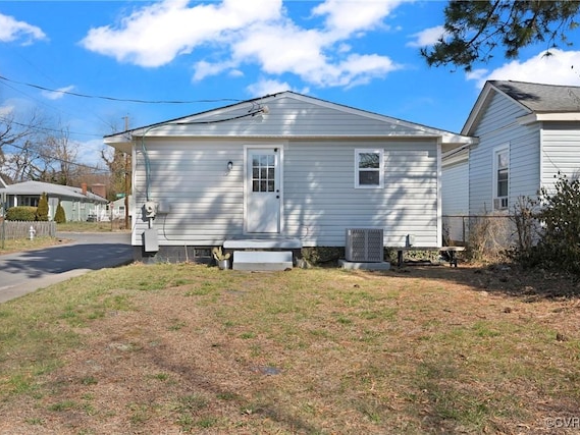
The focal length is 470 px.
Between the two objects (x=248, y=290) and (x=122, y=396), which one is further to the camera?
(x=248, y=290)

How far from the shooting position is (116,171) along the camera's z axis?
42.4m

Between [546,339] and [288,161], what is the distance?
24.0 feet

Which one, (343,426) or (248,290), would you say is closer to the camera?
(343,426)

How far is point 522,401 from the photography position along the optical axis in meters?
3.20

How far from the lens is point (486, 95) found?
1440 centimetres

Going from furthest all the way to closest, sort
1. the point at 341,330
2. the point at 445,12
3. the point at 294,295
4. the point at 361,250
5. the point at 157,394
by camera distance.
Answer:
the point at 361,250, the point at 445,12, the point at 294,295, the point at 341,330, the point at 157,394

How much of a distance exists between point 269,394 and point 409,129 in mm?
8539

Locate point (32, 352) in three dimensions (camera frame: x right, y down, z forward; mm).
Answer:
(-2490, 1309, 4503)

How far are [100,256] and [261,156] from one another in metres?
7.35

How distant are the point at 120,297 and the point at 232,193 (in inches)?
176

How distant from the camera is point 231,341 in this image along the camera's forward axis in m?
4.75

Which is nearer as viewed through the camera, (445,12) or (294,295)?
(294,295)

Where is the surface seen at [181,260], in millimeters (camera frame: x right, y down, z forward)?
(-2496, 989, 10828)

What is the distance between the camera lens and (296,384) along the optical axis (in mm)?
3618

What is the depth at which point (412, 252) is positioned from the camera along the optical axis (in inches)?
437

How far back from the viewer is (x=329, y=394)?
3.41 metres

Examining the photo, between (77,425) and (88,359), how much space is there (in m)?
1.40

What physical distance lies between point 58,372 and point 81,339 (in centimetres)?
96

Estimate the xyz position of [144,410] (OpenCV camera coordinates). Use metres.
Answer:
(-1.00, 1.32, 3.20)

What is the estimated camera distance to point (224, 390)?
3526 millimetres

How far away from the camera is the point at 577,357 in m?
4.01

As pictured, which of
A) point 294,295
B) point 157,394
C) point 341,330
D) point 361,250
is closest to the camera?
point 157,394
